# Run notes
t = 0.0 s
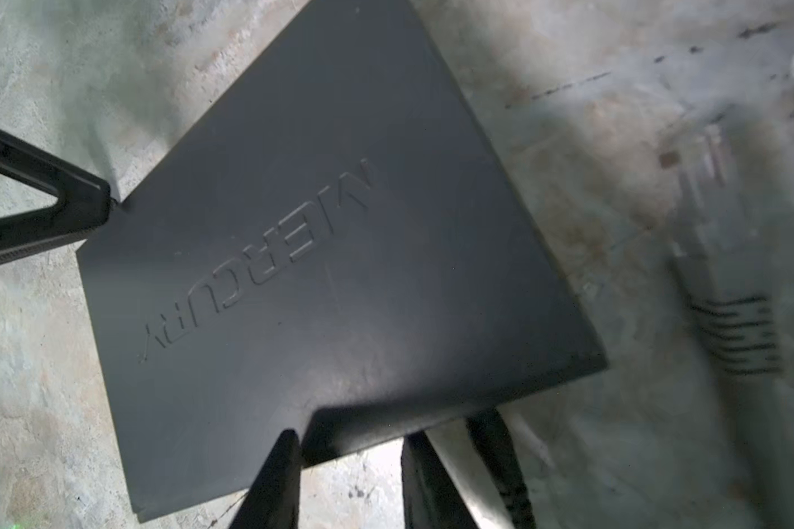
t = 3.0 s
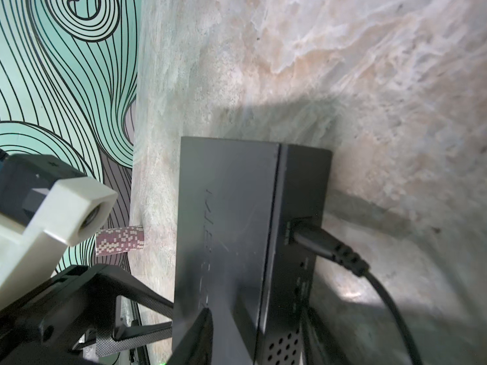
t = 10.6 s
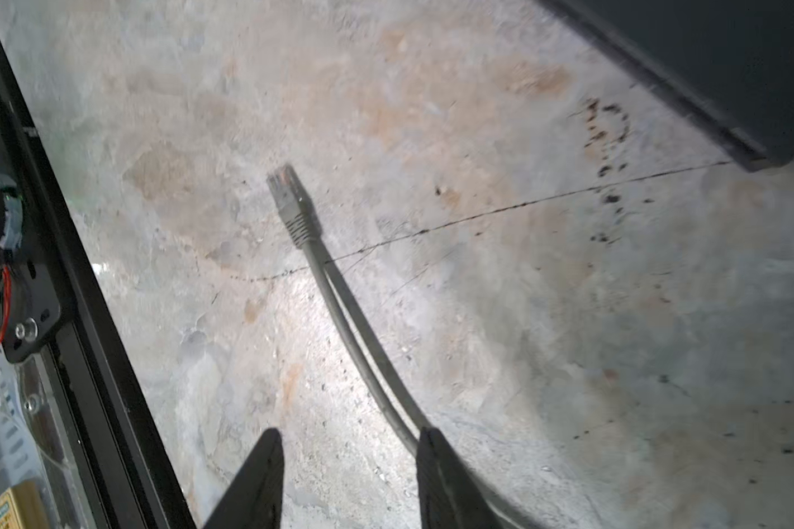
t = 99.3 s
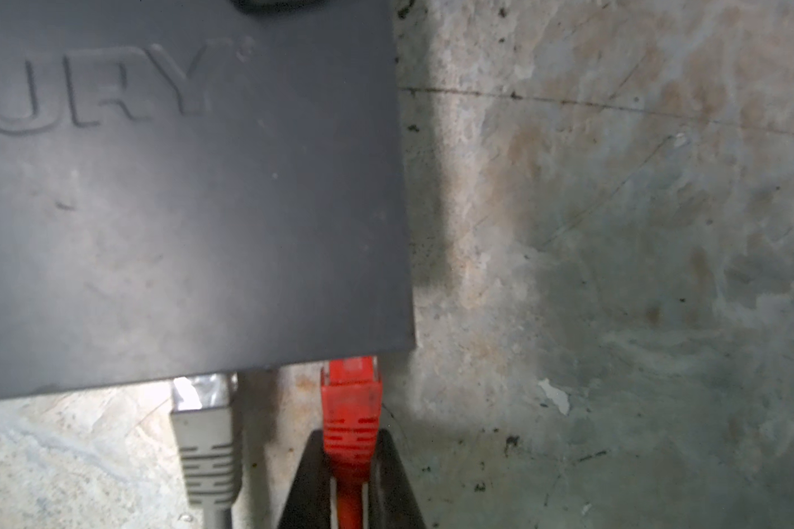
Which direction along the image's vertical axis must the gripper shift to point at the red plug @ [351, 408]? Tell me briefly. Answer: In the picture, up.
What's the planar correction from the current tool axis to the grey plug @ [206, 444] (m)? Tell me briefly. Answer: Move 0.029 meters left and 0.015 meters up to align with the grey plug @ [206, 444].
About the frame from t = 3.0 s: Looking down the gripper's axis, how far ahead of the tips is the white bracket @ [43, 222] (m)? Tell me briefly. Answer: 0.035 meters ahead.
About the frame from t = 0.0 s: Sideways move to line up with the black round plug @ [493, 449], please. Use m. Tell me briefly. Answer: 0.038 meters right.
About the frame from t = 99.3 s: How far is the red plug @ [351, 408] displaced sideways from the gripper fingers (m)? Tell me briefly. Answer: 0.002 meters right or so.
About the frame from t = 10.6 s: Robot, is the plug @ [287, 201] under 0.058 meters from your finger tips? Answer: no
